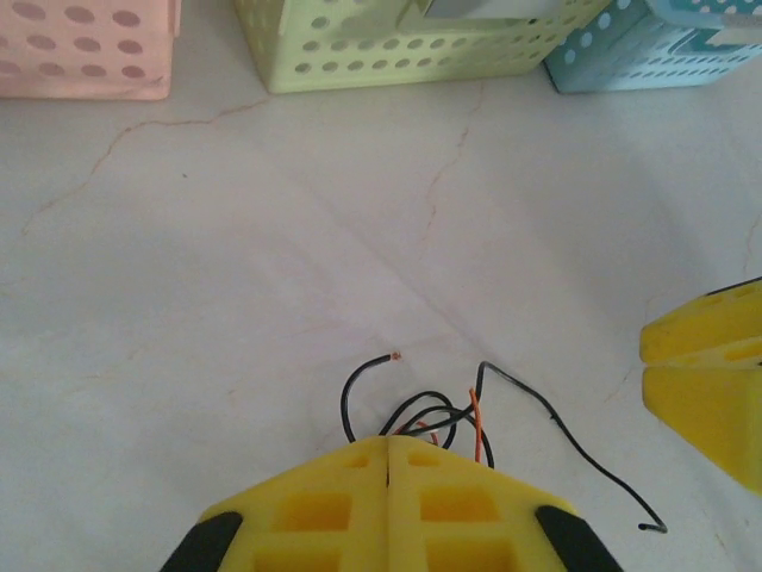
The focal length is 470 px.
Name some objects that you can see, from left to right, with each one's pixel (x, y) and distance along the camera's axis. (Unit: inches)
pink plastic basket: [68, 49], 6.8 in
green plastic basket: [297, 45], 8.3 in
blue plastic basket: [631, 44], 11.3 in

